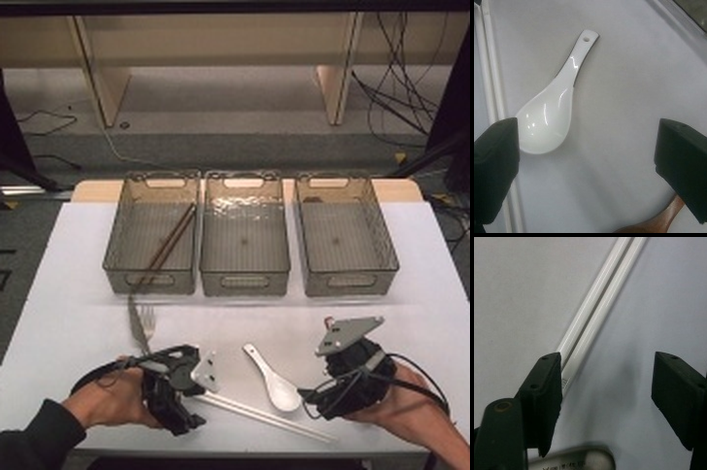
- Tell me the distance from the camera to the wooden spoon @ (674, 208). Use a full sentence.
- The distance from the camera to the wooden spoon @ (674, 208) is 6.2 inches.
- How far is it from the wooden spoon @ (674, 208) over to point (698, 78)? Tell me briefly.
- The wooden spoon @ (674, 208) and point (698, 78) are 4.8 inches apart.
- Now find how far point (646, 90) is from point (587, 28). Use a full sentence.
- Point (646, 90) lies at a distance from point (587, 28) of about 3.4 inches.
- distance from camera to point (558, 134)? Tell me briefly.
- Looking through the camera, point (558, 134) is about 6.2 inches away.
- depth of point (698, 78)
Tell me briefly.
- Point (698, 78) lies at roughly 8.3 inches from the camera.
